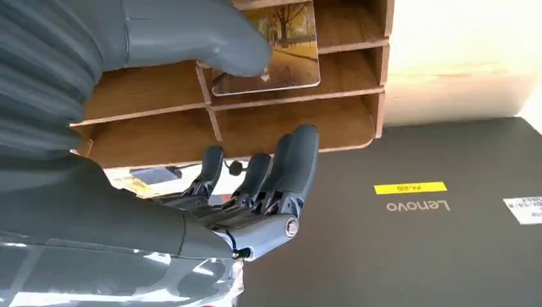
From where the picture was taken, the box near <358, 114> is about 17.9 cm away.
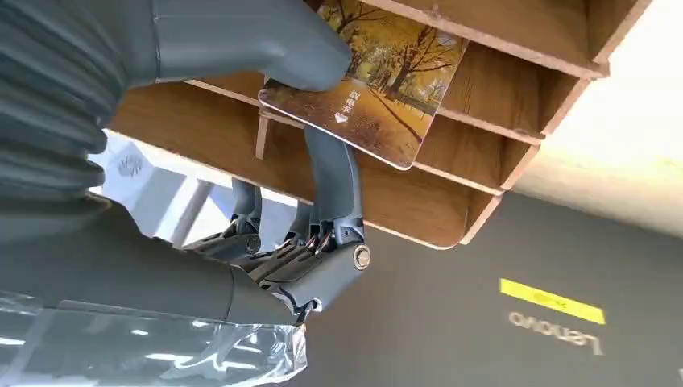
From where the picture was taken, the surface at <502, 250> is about 28.4 cm away.
